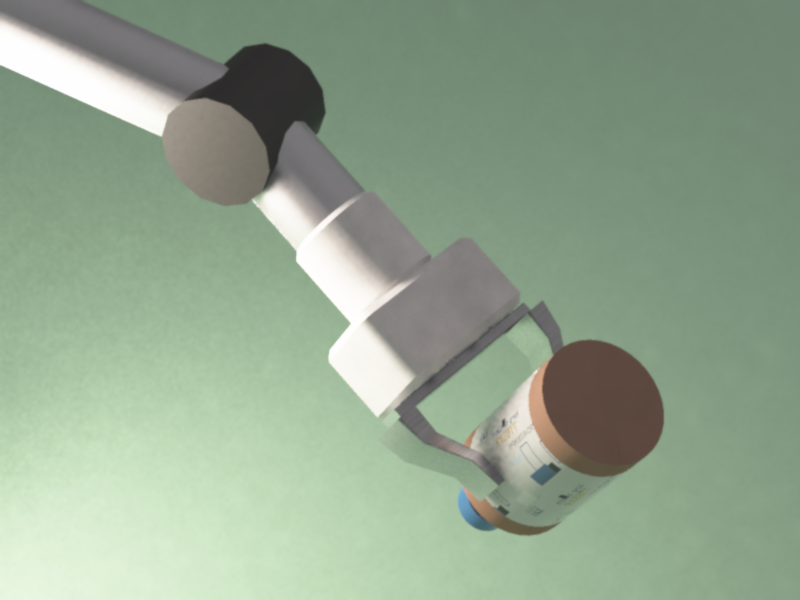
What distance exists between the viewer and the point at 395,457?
52.76 inches

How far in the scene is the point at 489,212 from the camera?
5.263ft

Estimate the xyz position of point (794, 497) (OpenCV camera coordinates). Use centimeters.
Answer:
(28.7, 14.3, 135.4)

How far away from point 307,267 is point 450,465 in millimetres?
126

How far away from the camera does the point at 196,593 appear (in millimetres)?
1213

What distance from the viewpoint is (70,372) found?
1.374m

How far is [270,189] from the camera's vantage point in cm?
95.6

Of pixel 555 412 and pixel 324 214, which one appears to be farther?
pixel 324 214

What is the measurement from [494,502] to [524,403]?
2.67 inches

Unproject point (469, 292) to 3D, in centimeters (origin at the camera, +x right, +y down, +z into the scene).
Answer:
(3.5, -0.4, 95.1)

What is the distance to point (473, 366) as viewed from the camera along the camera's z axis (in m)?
1.433

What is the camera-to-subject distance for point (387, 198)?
1604 mm

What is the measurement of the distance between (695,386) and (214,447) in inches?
15.02

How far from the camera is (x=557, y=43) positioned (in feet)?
6.094

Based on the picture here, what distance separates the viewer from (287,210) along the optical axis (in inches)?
37.58

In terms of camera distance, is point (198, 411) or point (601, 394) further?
point (198, 411)

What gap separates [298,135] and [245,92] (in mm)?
36

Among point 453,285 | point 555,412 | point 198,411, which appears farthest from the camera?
point 198,411

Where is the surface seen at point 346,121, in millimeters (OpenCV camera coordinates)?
(-49, -162, 1696)

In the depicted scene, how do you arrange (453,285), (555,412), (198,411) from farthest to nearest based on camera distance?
(198,411) → (453,285) → (555,412)

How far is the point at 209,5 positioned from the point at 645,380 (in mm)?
1031

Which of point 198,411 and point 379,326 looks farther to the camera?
point 198,411

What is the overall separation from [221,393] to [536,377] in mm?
514
